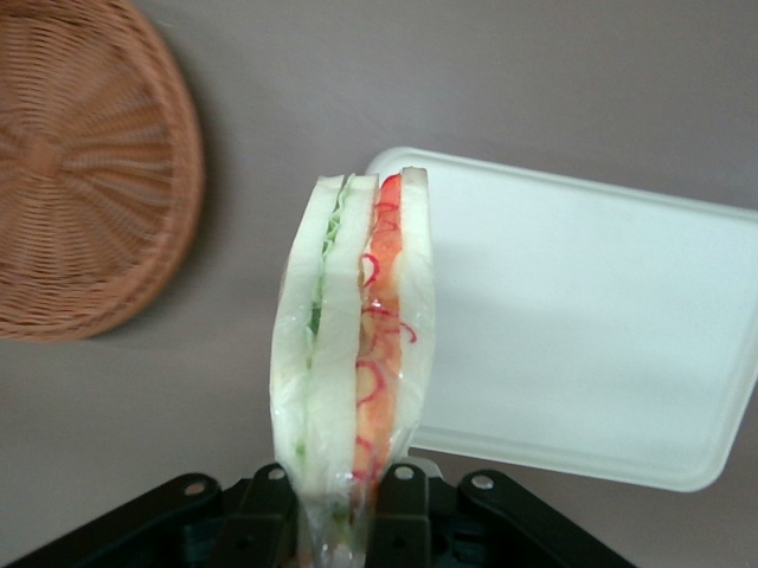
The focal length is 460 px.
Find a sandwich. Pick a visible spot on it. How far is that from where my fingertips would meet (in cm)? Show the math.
Where the fingertips would meet: pixel (348, 437), depth ~ 16.3 cm
Sandwich: pixel (353, 356), depth ~ 12.5 cm
Ahead = object depth - fingertip depth = 12.5 - 16.3 = -3.8 cm
Right of the fingertips ~ 0.4 cm
Down from the fingertips ~ -3.4 cm
Total distance = sqrt(ahead**2 + right**2 + down**2) = sqrt((-3.8)**2 + 0.4**2 + (-3.4)**2) = 5.1 cm
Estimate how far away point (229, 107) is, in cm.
38.2
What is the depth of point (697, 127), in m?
0.378
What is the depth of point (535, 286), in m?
0.407
